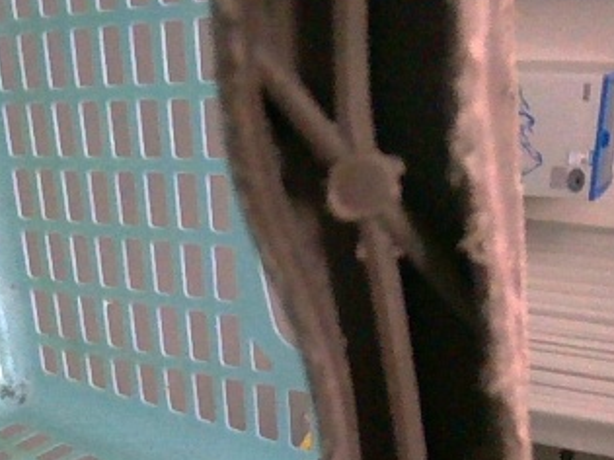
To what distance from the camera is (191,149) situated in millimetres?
284

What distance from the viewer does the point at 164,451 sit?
1.041 feet

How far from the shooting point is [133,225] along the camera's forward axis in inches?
12.08

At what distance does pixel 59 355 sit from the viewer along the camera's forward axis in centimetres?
34.7

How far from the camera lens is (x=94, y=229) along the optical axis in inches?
12.53

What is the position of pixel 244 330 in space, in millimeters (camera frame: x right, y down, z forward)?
(-23, 38, 290)

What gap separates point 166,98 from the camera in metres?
0.284

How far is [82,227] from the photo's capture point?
1.056ft

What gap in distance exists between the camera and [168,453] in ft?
1.037

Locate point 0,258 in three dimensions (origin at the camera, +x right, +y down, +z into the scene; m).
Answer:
(-0.137, 0.013, 0.346)

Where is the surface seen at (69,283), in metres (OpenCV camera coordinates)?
(-0.103, 0.023, 0.334)

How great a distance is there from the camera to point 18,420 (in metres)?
0.347
